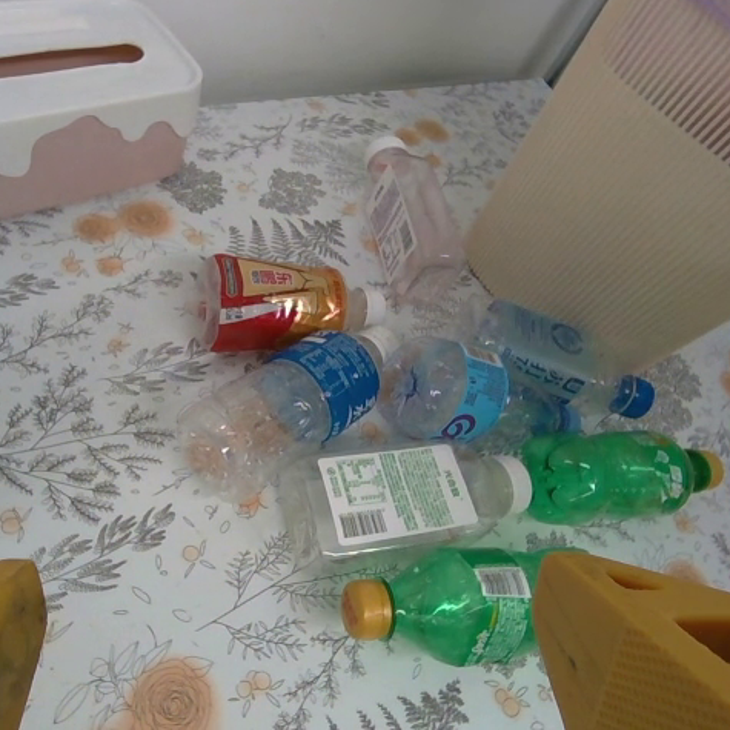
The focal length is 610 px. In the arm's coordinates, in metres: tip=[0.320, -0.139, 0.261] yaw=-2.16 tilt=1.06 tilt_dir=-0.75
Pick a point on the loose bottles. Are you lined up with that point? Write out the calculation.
Loose bottles: at (306, 395)
Where the gripper would land if it went straight down: (152, 714)
Gap right in the image ~ 0.068 m
Gap up in the image ~ 0.162 m
Image right, in the arm's axes = (cos(yaw), sin(yaw)) = (cos(-2.16), sin(-2.16)) = (-0.556, -0.831)
Image up, in the arm's axes = (-sin(yaw), cos(yaw)) = (0.831, -0.556)
Move = gap right * image right + gap up * image up = 0.068 * (-0.556, -0.831) + 0.162 * (0.831, -0.556) = (0.097, -0.147) m
New position = tip + move = (0.320, -0.139) + (0.097, -0.147) = (0.417, -0.286) m
Length of the move = sqrt(0.097**2 + (-0.147)**2) = 0.176 m
Lined up (within 0.02 m)? 0.176 >= 0.02, so no
